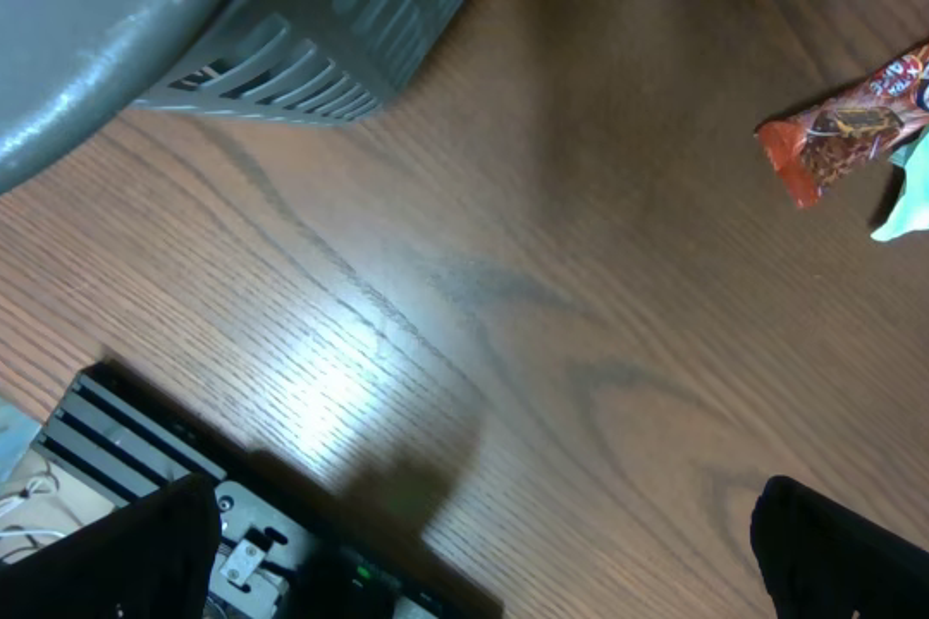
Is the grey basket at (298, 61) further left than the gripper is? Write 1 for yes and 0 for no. 1
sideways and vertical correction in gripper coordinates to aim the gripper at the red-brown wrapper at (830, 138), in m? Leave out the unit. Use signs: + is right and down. +0.190, -0.023
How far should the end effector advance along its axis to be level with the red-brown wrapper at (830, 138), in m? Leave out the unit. 0.245
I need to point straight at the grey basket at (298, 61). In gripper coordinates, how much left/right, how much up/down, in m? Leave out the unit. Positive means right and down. -0.047, -0.067
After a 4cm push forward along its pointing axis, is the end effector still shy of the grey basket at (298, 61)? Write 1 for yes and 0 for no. 1
